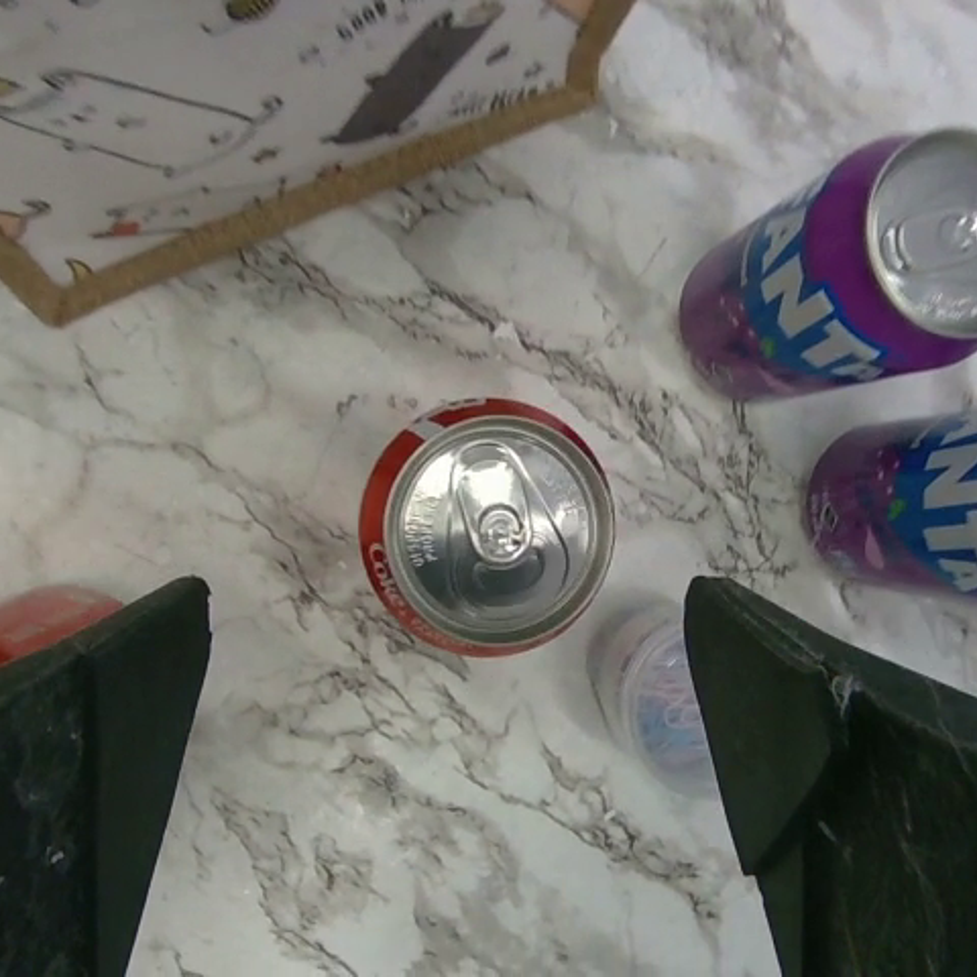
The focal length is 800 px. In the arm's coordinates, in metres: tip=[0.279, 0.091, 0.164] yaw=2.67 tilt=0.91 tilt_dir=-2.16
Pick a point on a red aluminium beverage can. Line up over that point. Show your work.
Red aluminium beverage can: pixel (487, 524)
Spot straight below the gripper: (429, 576)
Offset right in the image ≈ 0.013 m
Offset up in the image ≈ 0.012 m
Image right, in the arm's axes = (cos(yaw), sin(yaw)) = (cos(2.67), sin(2.67)) = (-0.891, 0.454)
Image up, in the arm's axes = (-sin(yaw), cos(yaw)) = (-0.454, -0.891)
Move = offset right × image right + offset up × image up = 0.013 × (-0.891, 0.454) + 0.012 × (-0.454, -0.891) = (-0.017, -0.005) m
Goal = tip + move = (0.279, 0.091) + (-0.017, -0.005) = (0.262, 0.086) m
Distance to move = √((-0.017)² + (-0.005)²) = 0.018 m
Lined up already (within 0.02 m)? 0.018 < 0.02, so yes
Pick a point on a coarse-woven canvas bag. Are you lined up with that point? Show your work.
Coarse-woven canvas bag: pixel (94, 147)
Spot straight below the gripper: (429, 576)
Offset right in the image ≈ -0.081 m
Offset up in the image ≈ 0.106 m
Image right, in the arm's axes = (cos(yaw), sin(yaw)) = (cos(2.67), sin(2.67)) = (-0.891, 0.454)
Image up, in the arm's axes = (-sin(yaw), cos(yaw)) = (-0.454, -0.891)
Move = offset right × image right + offset up × image up = -0.081 × (-0.891, 0.454) + 0.106 × (-0.454, -0.891) = (0.024, -0.131) m
Goal = tip + move = (0.279, 0.091) + (0.024, -0.131) = (0.303, -0.040) m
Distance to move = √(0.024² + (-0.131)²) = 0.133 m
Lined up (within 0.02 m)? 0.133 ≥ 0.02, so no
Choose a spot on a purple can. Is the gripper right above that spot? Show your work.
Purple can: pixel (890, 265)
Spot straight below the gripper: (429, 576)
Offset right in the image ≈ 0.118 m
Offset up in the image ≈ 0.077 m
Image right, in the arm's axes = (cos(yaw), sin(yaw)) = (cos(2.67), sin(2.67)) = (-0.891, 0.454)
Image up, in the arm's axes = (-sin(yaw), cos(yaw)) = (-0.454, -0.891)
Move = offset right × image right + offset up × image up = 0.118 × (-0.891, 0.454) + 0.077 × (-0.454, -0.891) = (-0.140, -0.015) m
Goal = tip + move = (0.279, 0.091) + (-0.140, -0.015) = (0.139, 0.076) m
Distance to move = √((-0.140)² + (-0.015)²) = 0.141 m
Lined up (within 0.02 m)? 0.141 ≥ 0.02, so no
